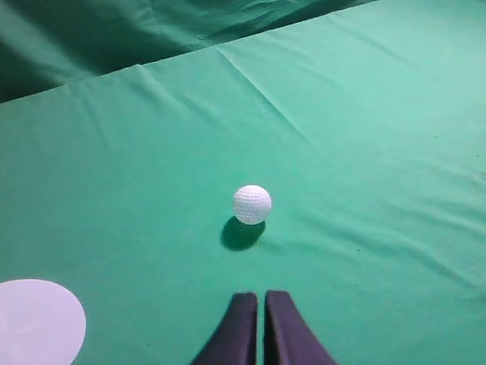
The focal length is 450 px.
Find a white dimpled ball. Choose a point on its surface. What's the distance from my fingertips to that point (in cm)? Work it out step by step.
Where the fingertips would meet: at (263, 326), depth ≈ 12.0 cm
White dimpled ball: at (253, 204), depth ≈ 43.7 cm
Forward = object depth - fingertip depth = 43.7 - 12.0 = 31.7 cm
Right of the fingertips ≈ -0.4 cm
Down from the fingertips ≈ -3.4 cm
Total distance = √(forward² + right² + down²) = √(31.7² + (-0.4)² + (-3.4)²) = 31.9 cm
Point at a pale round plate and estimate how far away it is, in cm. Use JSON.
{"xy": [23, 326], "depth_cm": 38.8}
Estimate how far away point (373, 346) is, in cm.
36.8
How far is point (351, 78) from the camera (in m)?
0.658
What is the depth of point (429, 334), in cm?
37.3
